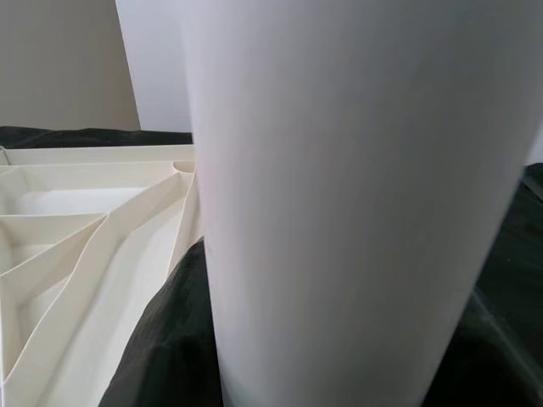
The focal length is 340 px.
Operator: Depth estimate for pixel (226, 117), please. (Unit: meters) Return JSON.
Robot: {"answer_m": 0.051}
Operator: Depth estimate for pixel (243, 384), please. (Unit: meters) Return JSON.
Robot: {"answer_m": 0.058}
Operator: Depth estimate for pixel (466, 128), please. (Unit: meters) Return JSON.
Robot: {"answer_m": 0.046}
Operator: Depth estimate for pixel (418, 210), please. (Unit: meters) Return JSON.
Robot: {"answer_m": 0.050}
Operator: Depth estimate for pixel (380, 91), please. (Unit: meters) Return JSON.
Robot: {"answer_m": 0.043}
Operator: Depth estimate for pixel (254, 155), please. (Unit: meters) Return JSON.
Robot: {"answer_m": 0.050}
